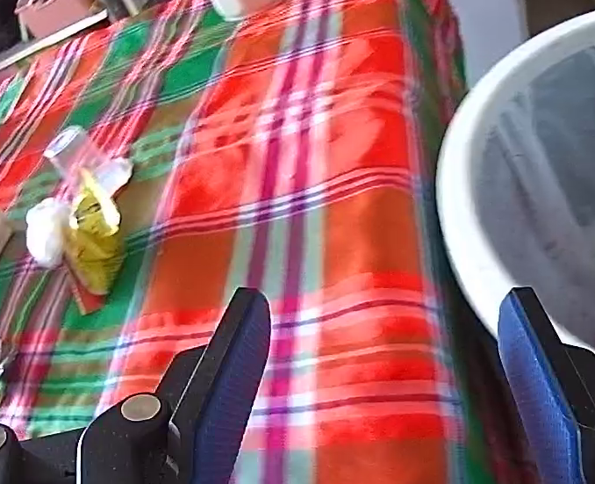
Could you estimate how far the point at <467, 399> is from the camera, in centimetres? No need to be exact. 17
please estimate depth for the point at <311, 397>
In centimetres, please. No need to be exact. 17
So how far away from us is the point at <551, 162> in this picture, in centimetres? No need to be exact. 27
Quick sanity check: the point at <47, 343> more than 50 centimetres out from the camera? No.
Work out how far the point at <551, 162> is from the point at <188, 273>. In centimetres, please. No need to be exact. 20
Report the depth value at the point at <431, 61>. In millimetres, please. 343
